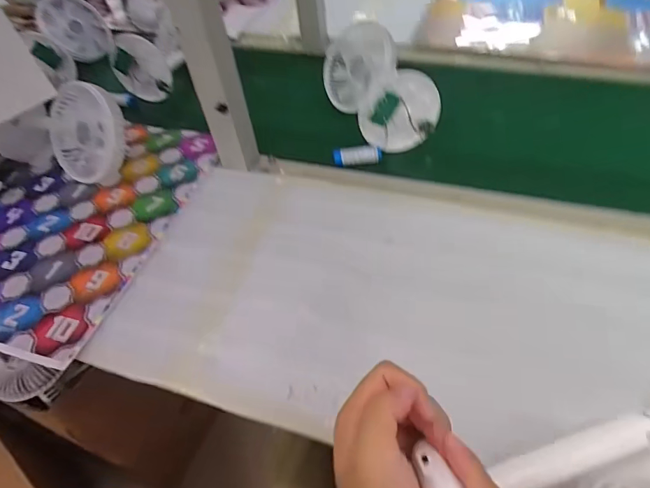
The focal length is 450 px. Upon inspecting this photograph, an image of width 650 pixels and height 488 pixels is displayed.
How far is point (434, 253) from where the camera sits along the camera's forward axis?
2.080ft

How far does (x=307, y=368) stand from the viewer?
20.79 inches

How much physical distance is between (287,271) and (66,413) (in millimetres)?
524

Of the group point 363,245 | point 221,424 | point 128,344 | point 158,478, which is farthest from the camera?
point 221,424

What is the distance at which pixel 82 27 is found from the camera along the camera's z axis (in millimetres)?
863

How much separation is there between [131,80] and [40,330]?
457 mm

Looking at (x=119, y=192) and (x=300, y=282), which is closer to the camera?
(x=300, y=282)

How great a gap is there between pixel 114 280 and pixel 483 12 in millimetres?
805

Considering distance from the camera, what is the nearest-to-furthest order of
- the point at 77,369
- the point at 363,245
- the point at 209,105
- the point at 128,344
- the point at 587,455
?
the point at 587,455
the point at 128,344
the point at 209,105
the point at 363,245
the point at 77,369

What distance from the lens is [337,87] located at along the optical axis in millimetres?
725

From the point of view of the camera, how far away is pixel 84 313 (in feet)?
1.63

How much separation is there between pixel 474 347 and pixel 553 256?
0.16 meters

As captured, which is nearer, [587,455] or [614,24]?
[587,455]

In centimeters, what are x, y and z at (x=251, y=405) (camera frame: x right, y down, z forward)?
(-7.6, 16.8, 46.5)

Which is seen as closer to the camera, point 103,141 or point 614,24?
point 103,141

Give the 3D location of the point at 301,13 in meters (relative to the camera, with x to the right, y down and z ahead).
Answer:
(-0.042, -0.411, 0.795)

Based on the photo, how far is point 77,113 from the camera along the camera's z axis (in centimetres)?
61.0

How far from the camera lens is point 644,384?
21.02 inches

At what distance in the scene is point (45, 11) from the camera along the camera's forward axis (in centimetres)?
80.4

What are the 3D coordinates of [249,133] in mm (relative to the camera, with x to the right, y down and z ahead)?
(-101, -149, 600)

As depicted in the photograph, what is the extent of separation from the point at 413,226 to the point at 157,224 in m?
0.35

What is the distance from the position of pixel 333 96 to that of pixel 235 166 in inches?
8.48

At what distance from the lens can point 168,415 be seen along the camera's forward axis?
1033mm
